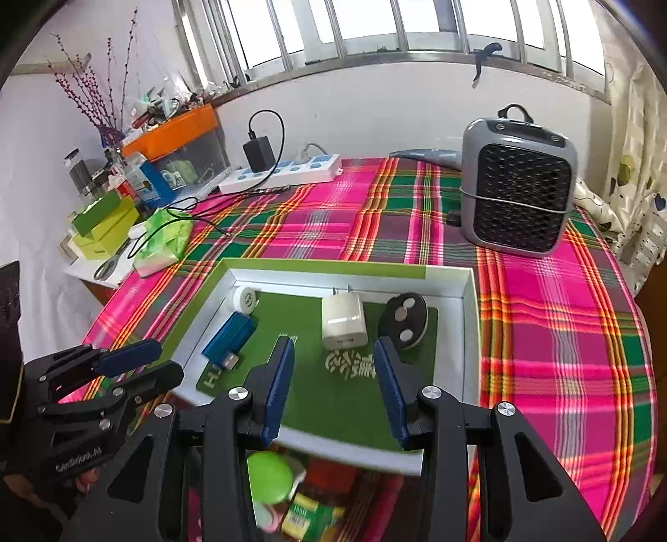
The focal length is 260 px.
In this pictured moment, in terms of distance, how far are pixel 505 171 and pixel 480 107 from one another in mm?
404

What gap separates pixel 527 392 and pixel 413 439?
0.13m

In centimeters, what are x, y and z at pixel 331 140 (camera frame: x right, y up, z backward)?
(-0.1, 34.5, -56.7)

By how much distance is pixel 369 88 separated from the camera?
1.471 ft

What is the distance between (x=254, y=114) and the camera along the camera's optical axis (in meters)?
0.53

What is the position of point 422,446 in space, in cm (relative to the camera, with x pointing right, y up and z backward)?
(2.9, -5.3, -6.5)

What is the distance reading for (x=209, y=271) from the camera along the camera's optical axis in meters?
0.30

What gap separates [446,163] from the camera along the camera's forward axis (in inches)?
14.43

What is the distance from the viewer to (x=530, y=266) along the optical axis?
20.3 centimetres

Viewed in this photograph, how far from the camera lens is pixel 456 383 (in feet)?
0.49

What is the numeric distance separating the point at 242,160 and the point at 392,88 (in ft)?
1.53

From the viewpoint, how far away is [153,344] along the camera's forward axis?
15.6 centimetres

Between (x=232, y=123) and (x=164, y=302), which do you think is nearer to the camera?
(x=164, y=302)

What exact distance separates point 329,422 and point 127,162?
77.2 centimetres

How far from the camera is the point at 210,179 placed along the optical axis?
0.62 metres

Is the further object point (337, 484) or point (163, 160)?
point (163, 160)

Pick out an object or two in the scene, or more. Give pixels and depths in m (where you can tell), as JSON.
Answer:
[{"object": "blue metal USB stick", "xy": [229, 333], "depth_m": 0.204}, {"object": "small white round cap", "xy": [245, 300], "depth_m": 0.226}, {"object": "dark green printed mat", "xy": [354, 400], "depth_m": 0.161}, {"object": "small green-and-yellow printed packet", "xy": [304, 517]}, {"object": "flat lime-green round lid", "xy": [270, 478], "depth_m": 0.109}, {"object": "white square plug adapter", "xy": [344, 323], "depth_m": 0.184}]

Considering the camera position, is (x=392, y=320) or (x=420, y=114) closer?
(x=392, y=320)
